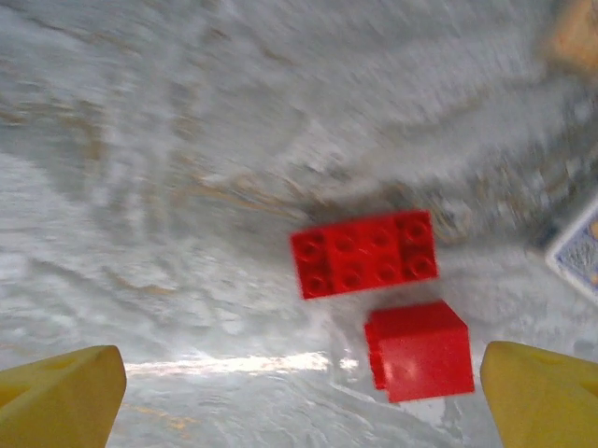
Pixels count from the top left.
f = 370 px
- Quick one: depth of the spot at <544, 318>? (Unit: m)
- 0.184m
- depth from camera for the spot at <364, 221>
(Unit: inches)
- 6.4in
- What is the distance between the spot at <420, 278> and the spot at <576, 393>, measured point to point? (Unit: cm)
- 10.0cm
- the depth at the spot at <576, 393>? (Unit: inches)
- 2.5in
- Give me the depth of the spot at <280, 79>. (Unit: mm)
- 173mm
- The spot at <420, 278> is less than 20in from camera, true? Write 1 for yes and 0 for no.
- 1
